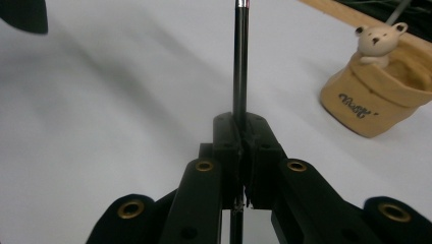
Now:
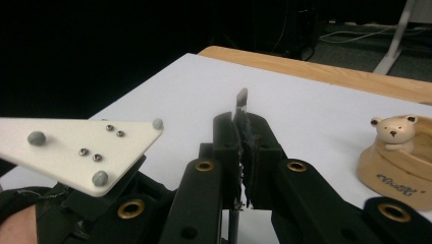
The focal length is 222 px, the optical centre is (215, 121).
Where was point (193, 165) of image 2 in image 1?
on the gripper
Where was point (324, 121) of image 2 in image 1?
[304, 45]
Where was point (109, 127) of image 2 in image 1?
moved
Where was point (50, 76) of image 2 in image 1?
out of view
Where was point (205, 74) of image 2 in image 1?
out of view
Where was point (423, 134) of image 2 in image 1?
[398, 63]
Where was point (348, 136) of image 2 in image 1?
[324, 64]
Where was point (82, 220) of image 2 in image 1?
out of view
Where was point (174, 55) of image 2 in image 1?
out of view
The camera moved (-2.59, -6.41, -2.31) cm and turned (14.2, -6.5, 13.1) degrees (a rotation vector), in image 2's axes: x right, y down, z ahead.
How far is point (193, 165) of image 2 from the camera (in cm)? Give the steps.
Match in image 1: it moves with the camera, so can't triangulate
Estimated depth: about 7.3 cm
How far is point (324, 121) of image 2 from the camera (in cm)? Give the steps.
Match in image 1: (304, 45)
Lens distortion: small
Corrected for the turn = (304, 45) rotated by (-14.2, 6.5, -13.1) degrees = (314, 80)
Shift in y = 80 - 121 = -41 px
Pixels from centre = 80 - 121 = -41 px
Depth = (focal length * move down - pixels from centre * move ahead) / shift = (222 * (-6.41) - (-41) * (-2.31)) / (-41) = (-1423.02 - 94.71) / (-41) = -1517.73 / (-41) = 37.0 cm
